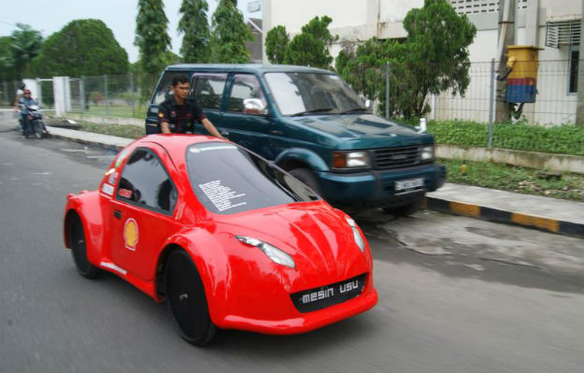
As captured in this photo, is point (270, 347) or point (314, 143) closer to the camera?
point (270, 347)

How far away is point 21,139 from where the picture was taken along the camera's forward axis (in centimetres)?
1967

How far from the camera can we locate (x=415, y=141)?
6.84m

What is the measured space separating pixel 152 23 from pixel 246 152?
27309 millimetres

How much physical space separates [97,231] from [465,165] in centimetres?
715

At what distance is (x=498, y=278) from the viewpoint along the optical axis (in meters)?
5.24

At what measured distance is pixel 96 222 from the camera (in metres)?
4.88

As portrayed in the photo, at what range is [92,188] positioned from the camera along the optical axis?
32.9ft

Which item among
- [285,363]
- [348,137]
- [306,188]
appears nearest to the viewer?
[285,363]

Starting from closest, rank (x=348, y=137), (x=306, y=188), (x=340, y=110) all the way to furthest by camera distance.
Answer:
(x=306, y=188), (x=348, y=137), (x=340, y=110)

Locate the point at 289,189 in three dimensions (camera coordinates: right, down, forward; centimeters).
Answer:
(-2, 2, 452)

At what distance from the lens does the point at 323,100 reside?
7531 mm

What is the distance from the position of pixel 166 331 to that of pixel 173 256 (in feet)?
1.83

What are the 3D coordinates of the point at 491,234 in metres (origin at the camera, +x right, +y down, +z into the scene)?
(2.37, 0.57, 6.86)

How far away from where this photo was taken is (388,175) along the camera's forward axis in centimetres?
648

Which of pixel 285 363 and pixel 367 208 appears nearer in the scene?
pixel 285 363

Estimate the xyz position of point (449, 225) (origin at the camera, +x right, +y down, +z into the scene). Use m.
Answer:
(2.00, 0.50, 7.31)

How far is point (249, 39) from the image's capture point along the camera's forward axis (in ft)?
89.0

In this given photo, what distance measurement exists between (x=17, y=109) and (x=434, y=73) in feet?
47.4

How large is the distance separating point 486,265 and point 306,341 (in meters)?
2.57

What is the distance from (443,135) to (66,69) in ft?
133

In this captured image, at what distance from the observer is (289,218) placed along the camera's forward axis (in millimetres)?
4012
